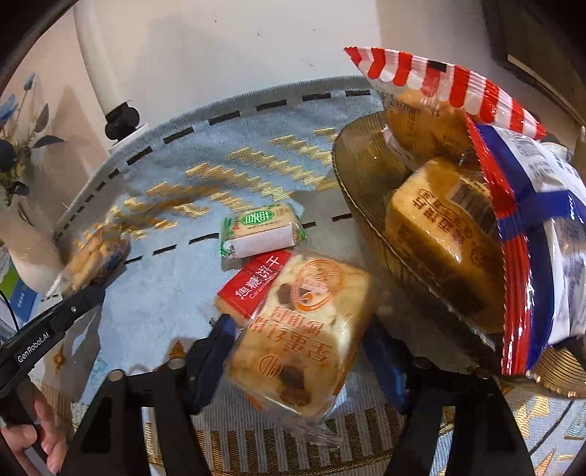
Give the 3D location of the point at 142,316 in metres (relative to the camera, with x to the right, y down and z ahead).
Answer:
(-0.118, 0.044, 0.143)

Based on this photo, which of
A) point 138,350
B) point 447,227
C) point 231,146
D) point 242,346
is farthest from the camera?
point 231,146

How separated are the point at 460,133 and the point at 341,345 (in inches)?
4.23

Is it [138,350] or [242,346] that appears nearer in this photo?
[242,346]

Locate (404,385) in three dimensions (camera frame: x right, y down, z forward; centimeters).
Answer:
(3.8, 4.4, 6.3)

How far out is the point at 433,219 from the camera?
7.3 centimetres

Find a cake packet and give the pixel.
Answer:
(300, 330)

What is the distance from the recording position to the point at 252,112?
0.512 feet

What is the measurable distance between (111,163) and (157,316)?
0.464 ft

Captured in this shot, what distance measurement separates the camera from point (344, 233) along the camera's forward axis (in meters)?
0.17

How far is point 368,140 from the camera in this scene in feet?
0.47

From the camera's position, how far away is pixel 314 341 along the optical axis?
8.9cm

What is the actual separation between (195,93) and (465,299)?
0.29 metres

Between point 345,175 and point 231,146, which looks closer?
point 345,175

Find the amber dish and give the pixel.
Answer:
(363,172)

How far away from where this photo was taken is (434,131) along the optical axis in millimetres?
79

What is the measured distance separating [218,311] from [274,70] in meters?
0.24

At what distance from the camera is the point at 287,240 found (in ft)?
0.48

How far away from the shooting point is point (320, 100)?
0.16 m
